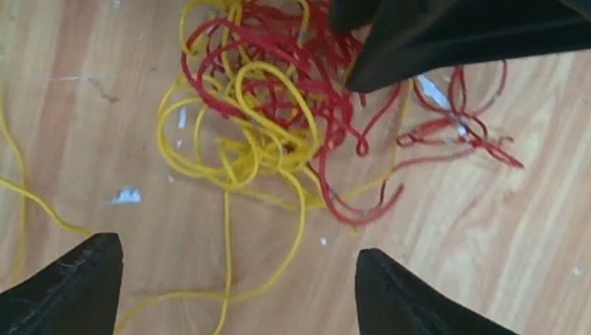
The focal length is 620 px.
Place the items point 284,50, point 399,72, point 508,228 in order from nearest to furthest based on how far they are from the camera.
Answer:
point 399,72, point 284,50, point 508,228

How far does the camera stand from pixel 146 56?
254 mm

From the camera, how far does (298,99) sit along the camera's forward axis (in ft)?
0.768

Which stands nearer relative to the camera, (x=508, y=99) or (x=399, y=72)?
(x=399, y=72)

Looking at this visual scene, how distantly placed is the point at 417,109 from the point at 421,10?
0.097 m

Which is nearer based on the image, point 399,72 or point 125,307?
point 399,72

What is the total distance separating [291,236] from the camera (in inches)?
10.37

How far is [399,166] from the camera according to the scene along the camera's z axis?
0.846 ft

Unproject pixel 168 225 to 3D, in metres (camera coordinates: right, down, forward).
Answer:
(-0.056, 0.025, 0.265)

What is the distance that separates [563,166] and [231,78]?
137mm

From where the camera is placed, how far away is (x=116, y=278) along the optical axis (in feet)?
0.474

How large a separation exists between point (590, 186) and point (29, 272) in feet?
0.791

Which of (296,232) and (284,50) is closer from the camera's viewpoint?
(284,50)

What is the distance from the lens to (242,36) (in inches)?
9.31

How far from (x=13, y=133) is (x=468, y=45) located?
0.190 m

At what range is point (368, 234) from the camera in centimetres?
26.2

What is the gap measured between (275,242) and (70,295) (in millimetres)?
163

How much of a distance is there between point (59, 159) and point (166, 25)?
0.075 meters

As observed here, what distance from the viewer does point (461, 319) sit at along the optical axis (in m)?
0.100

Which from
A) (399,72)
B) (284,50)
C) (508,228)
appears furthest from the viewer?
(508,228)

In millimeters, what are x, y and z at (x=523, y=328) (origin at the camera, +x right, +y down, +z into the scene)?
(94, 67, 265)

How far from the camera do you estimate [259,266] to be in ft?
0.872

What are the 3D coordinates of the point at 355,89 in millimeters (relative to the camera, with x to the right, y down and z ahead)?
(19, -26, 208)
